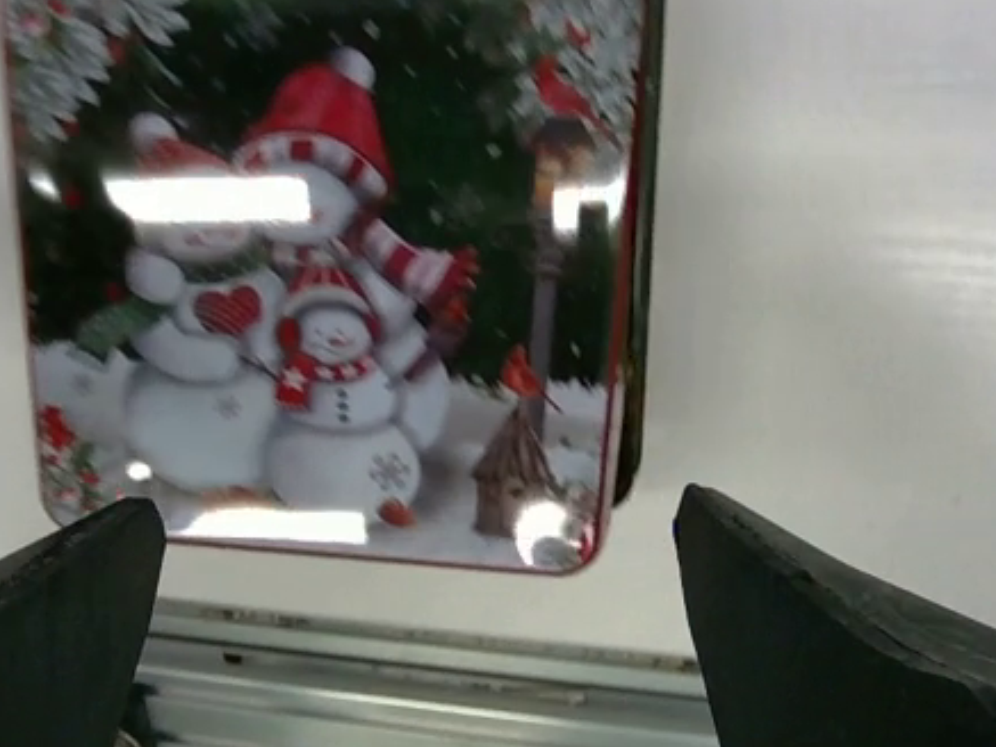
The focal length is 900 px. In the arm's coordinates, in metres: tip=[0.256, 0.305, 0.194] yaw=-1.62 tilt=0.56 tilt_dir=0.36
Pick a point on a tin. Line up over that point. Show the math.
Tin: pixel (336, 140)
Spot straight below the gripper: (521, 338)
Offset right in the picture ≈ -0.048 m
Offset up in the picture ≈ 0.052 m
Picture right, in the arm's axes = (cos(yaw), sin(yaw)) = (cos(-1.62), sin(-1.62)) = (-0.049, -0.999)
Picture up, in the arm's axes = (-sin(yaw), cos(yaw)) = (0.999, -0.049)
Move = offset right * picture right + offset up * picture up = -0.048 * (-0.049, -0.999) + 0.052 * (0.999, -0.049) = (0.054, 0.045) m
New position = tip + move = (0.256, 0.305) + (0.054, 0.045) = (0.310, 0.350) m
Length of the move = sqrt(0.054^2 + 0.045^2) = 0.070 m
Lined up already (within 0.02 m)? 0.070 >= 0.02, so no
